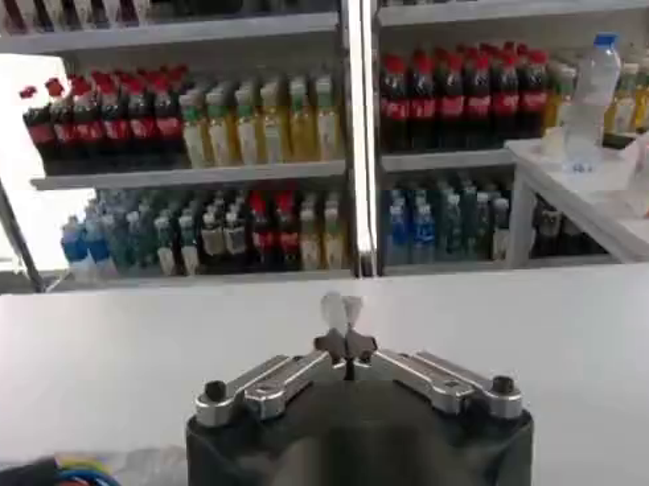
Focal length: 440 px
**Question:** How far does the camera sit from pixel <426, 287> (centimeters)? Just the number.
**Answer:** 46.3

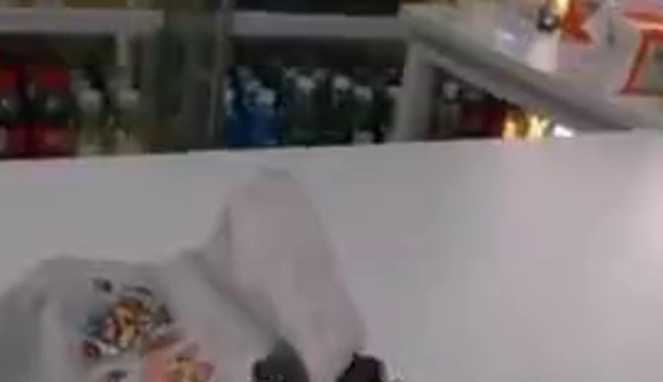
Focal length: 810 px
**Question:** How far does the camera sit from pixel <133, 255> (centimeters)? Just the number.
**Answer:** 47.5

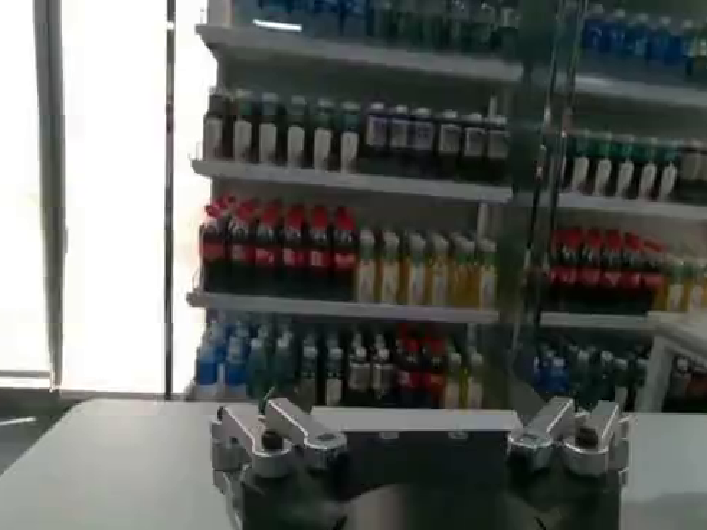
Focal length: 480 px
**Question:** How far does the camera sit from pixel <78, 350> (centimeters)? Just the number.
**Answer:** 202.1

